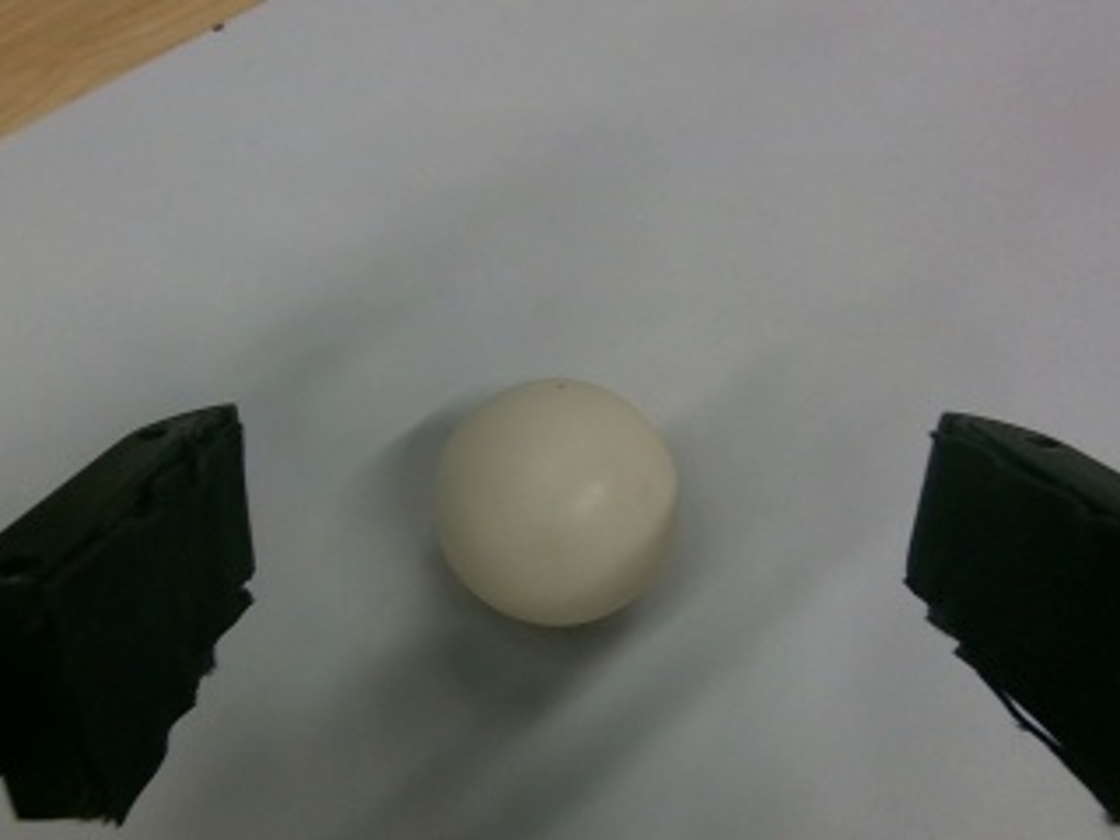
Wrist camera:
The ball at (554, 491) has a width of 37 millimetres.
